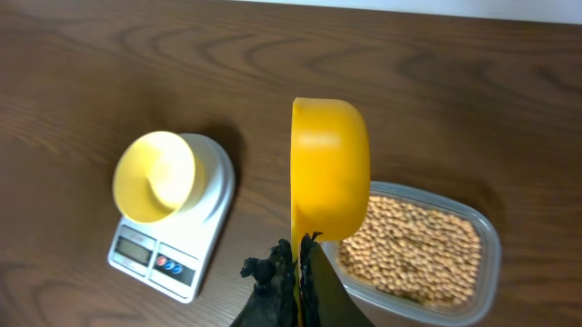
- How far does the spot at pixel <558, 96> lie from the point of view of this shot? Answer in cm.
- Estimated at 36.0 centimeters.
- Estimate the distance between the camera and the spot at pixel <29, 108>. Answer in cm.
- 58.3 centimeters from the camera.
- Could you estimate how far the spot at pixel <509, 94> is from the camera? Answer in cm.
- I'd estimate 37.4 centimeters.
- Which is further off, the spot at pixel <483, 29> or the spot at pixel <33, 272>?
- The more distant is the spot at pixel <33, 272>.
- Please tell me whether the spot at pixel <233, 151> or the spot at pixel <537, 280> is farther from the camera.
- The spot at pixel <233, 151>, I'd say.
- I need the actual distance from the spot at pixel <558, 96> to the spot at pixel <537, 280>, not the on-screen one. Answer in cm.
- ~22.2 centimeters
